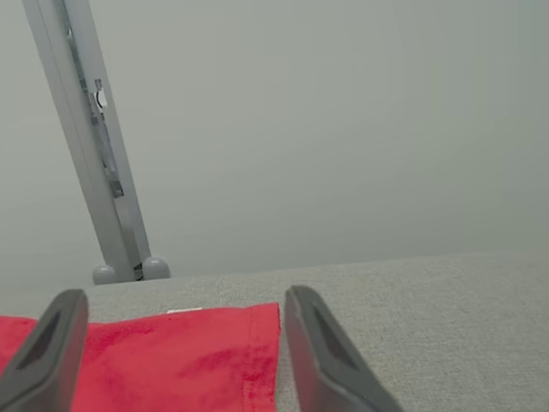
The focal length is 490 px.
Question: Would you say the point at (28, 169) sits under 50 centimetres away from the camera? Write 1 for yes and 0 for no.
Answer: 0

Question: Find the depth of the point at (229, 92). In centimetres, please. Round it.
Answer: The range from the camera to the point at (229, 92) is 62 centimetres.

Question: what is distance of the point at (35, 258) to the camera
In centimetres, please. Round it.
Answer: From where the picture was taken, the point at (35, 258) is about 71 centimetres away.

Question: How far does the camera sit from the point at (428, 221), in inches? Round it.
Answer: The distance from the camera to the point at (428, 221) is 27 inches.

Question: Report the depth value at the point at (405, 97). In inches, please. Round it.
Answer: Along the camera's viewing axis, the point at (405, 97) is 25 inches out.

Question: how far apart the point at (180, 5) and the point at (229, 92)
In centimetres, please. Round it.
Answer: A straight line from the point at (180, 5) to the point at (229, 92) would be 11 centimetres long.

